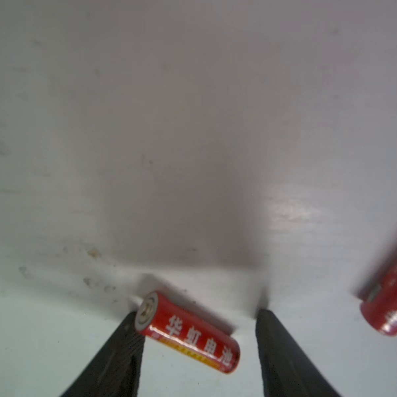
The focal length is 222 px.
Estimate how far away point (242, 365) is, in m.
0.120
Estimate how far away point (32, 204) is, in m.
0.064
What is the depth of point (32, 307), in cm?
8.8
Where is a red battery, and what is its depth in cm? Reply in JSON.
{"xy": [190, 333], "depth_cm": 8.5}
